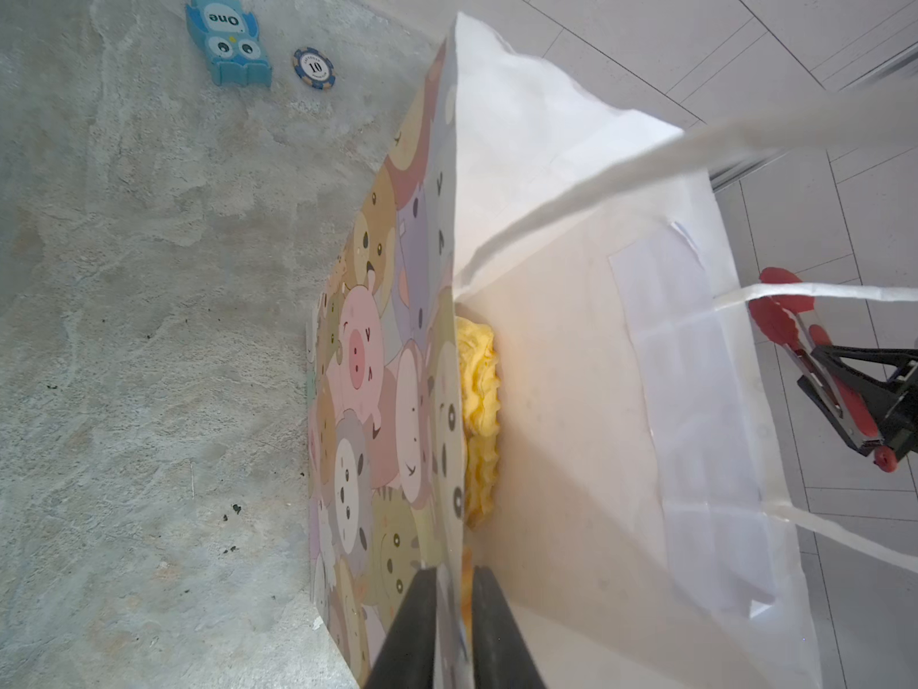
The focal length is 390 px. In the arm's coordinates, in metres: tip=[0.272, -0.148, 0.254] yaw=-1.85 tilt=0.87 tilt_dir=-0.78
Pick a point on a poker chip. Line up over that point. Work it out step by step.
Poker chip: pixel (313, 69)
Where the gripper would land: (389, 552)
Gap right in the picture ≈ -0.027 m
Gap up in the picture ≈ 0.373 m
Picture right, in the arm's axes = (cos(yaw), sin(yaw)) = (cos(-1.85), sin(-1.85)) = (-0.276, -0.961)
Picture up, in the arm's axes = (-sin(yaw), cos(yaw)) = (0.961, -0.276)
Move = gap right × picture right + gap up × picture up = -0.027 × (-0.276, -0.961) + 0.373 × (0.961, -0.276) = (0.366, -0.077) m
Target = tip + move = (0.272, -0.148) + (0.366, -0.077) = (0.638, -0.225) m
Length of the move = √(0.366² + (-0.077)²) = 0.374 m
Already lined up (within 0.02 m)? 0.374 ≥ 0.02, so no
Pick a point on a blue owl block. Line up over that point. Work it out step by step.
Blue owl block: pixel (230, 42)
Where the gripper would land: (389, 552)
Gap right in the picture ≈ -0.093 m
Gap up in the picture ≈ 0.354 m
Picture right, in the arm's axes = (cos(yaw), sin(yaw)) = (cos(-1.85), sin(-1.85)) = (-0.276, -0.961)
Picture up, in the arm's axes = (-sin(yaw), cos(yaw)) = (0.961, -0.276)
Move = gap right × picture right + gap up × picture up = -0.093 × (-0.276, -0.961) + 0.354 × (0.961, -0.276) = (0.366, -0.008) m
Target = tip + move = (0.272, -0.148) + (0.366, -0.008) = (0.638, -0.156) m
Length of the move = √(0.366² + (-0.008)²) = 0.366 m
Already lined up (within 0.02 m)? 0.366 ≥ 0.02, so no
